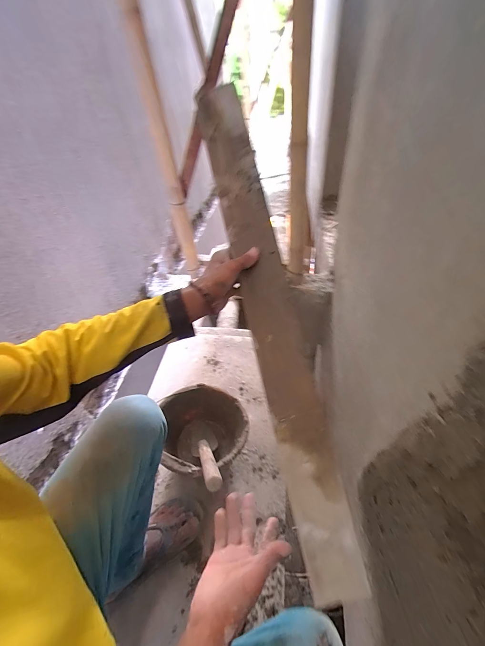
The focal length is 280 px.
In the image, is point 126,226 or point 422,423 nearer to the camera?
point 422,423

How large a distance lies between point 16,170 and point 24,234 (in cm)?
18.4

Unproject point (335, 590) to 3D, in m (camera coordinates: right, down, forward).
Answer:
(0.126, 0.363, 0.376)

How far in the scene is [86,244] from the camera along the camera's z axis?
3.527 feet

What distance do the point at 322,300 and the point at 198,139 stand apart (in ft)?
3.011

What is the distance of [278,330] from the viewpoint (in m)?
0.428

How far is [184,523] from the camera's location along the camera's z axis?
68.8cm

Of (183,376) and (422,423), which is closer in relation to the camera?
(422,423)

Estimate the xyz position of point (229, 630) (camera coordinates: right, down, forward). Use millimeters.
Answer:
(-14, 340, 306)

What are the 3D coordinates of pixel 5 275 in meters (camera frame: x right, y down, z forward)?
(-0.655, -0.131, 0.768)

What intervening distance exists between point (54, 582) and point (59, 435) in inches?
32.99

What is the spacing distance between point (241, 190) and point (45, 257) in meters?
0.770

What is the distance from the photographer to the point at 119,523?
42.7 centimetres

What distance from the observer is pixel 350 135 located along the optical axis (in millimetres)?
1070

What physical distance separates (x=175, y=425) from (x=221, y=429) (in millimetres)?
146

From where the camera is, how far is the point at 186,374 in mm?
1048

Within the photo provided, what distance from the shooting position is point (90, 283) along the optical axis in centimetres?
110.0

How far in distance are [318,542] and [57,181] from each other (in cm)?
116.0

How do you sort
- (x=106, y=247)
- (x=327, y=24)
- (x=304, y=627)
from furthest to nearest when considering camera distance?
(x=327, y=24) > (x=106, y=247) > (x=304, y=627)

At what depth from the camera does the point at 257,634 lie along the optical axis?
1.351 feet

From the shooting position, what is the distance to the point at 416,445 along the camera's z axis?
479 mm

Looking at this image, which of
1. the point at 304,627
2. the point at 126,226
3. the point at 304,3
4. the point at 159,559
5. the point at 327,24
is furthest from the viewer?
the point at 327,24
